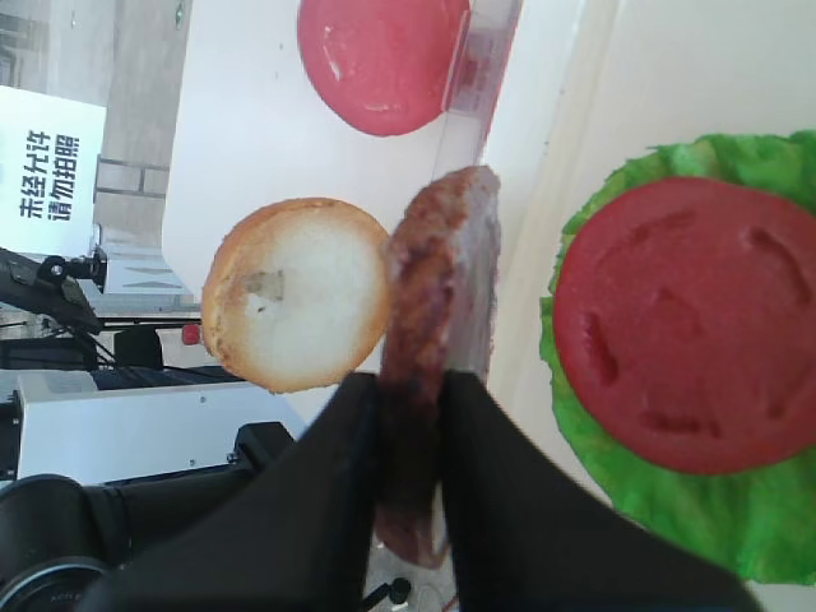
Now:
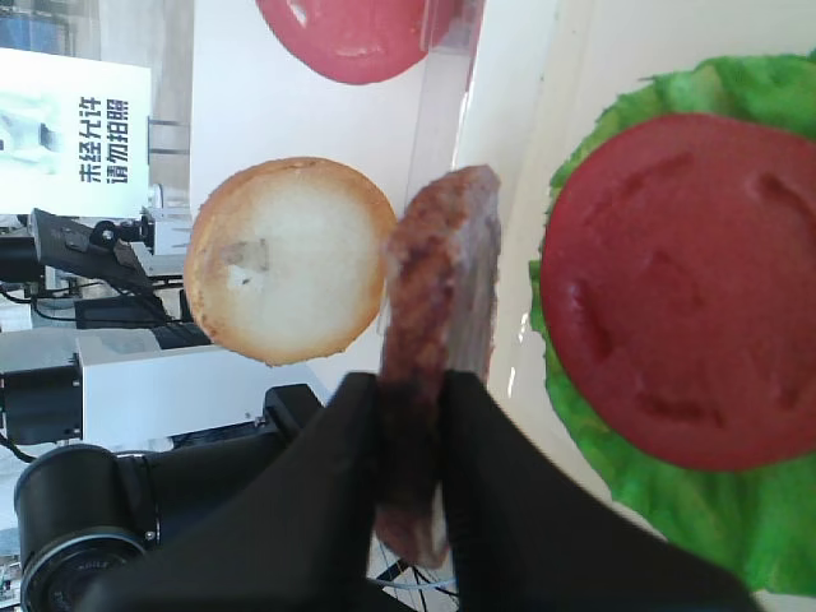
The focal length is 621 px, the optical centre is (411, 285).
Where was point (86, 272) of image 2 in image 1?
[32, 306]
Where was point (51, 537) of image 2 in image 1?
[20, 568]
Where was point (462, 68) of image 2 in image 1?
[472, 128]
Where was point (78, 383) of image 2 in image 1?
[17, 421]
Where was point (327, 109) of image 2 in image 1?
[325, 157]
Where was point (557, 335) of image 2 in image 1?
[568, 362]
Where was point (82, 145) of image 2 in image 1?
[25, 179]
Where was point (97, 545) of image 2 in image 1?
[69, 575]
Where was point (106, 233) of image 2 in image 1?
[55, 269]
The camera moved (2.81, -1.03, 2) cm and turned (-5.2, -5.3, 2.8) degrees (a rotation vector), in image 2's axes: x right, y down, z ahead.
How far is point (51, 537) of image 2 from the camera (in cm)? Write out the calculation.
Match in image 1: (20, 568)
Lens distortion: small
Without the rotation = (20, 568) rotated by (5.2, 5.3, -2.8) degrees = (120, 506)
Disparity in x = 120 − 51 = 69 px
Pixels from centre = 120 − 411 = -291 px
Depth = (focal length × move right − pixels from centre × move ahead) / disparity = (621 × 2.81 − (-291) × 2) / 69 = (1745.01 − (-582)) / 69 = 2327.01 / 69 = 33.7 cm
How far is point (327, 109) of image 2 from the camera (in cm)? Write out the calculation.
Match in image 1: (325, 157)
Lens distortion: small
Without the rotation = (325, 157) rotated by (5.2, 5.3, -2.8) degrees = (374, 101)
Disparity in x = 374 − 327 = 47 px
Pixels from centre = 374 − 411 = -37 px
Depth = (focal length × move right − pixels from centre × move ahead) / disparity = (621 × 2.81 − (-37) × 2) / 47 = (1745.01 − (-74)) / 47 = 1819.01 / 47 = 38.7 cm
